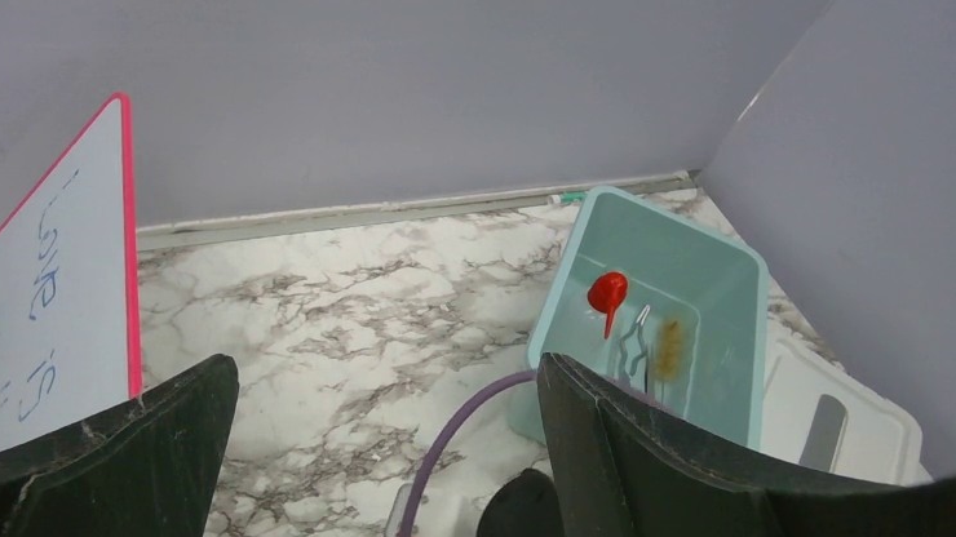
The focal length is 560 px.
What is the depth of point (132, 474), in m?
0.091
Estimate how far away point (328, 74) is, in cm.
58.2
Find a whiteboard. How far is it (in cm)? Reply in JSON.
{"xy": [40, 360], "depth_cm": 39.2}
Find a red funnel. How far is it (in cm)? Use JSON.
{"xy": [607, 292], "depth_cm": 55.0}
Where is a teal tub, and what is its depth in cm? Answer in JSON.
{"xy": [699, 276], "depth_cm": 66.6}
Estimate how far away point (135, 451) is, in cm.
9.2
